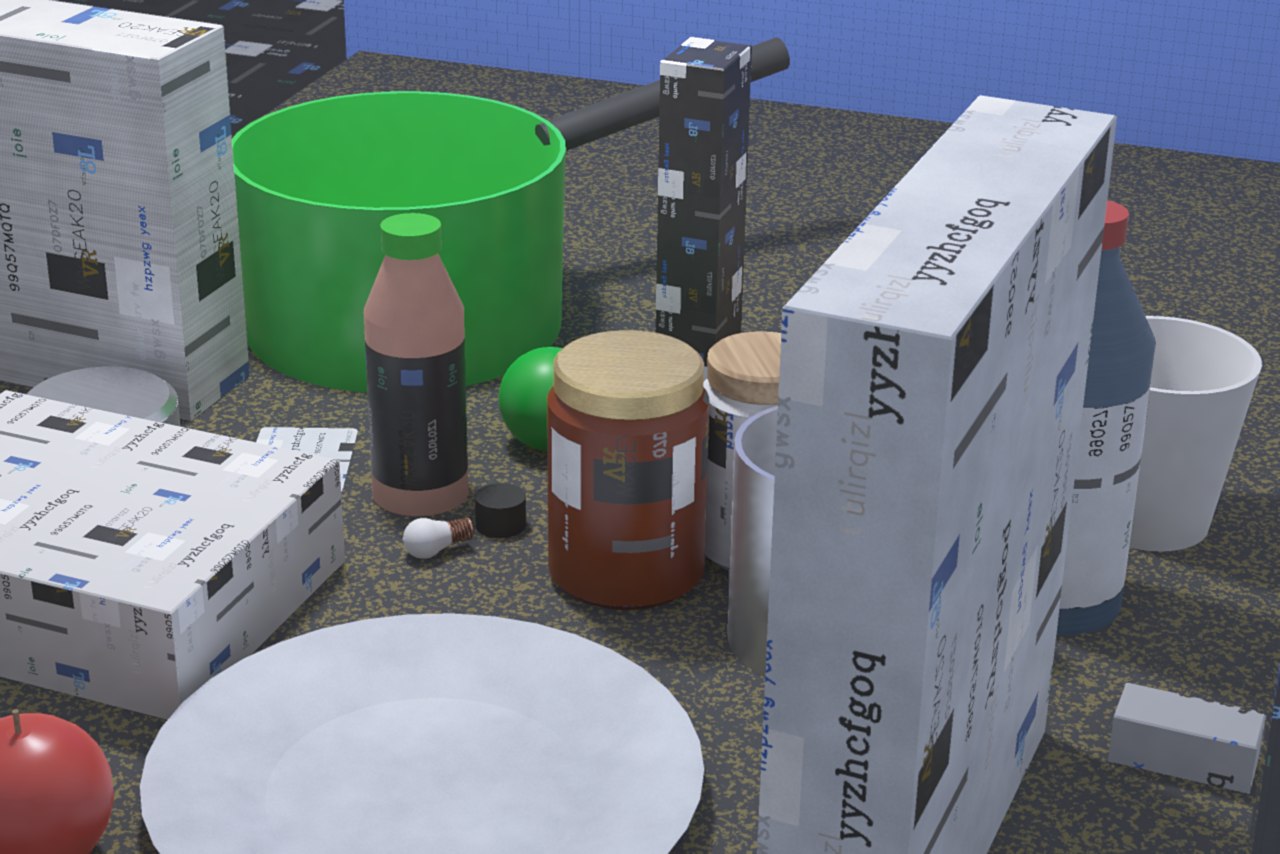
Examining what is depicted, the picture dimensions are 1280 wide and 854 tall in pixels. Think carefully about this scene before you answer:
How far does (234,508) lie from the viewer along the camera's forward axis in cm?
104.8

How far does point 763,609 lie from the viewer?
101.8 centimetres

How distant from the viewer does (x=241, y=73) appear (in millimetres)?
4453

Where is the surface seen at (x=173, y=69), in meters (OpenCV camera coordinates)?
(-0.245, -0.188, 1.169)

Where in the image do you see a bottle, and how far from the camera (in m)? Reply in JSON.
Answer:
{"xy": [416, 374], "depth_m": 1.124}

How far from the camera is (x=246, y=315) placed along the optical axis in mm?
1331

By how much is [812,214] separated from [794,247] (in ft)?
0.201

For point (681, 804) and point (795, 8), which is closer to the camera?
point (681, 804)

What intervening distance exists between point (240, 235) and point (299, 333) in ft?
0.230

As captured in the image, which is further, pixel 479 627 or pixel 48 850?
pixel 479 627

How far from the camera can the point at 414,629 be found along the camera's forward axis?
1.036 meters

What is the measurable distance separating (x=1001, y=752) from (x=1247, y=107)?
869 millimetres

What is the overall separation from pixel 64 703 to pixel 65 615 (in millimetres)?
44

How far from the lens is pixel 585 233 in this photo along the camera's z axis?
4.937 ft

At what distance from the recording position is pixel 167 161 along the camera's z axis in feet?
3.873

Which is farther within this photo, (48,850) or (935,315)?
(48,850)

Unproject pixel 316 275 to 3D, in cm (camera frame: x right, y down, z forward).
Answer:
(-18.3, -8.6, 126.0)

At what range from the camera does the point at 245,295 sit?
1.321 metres
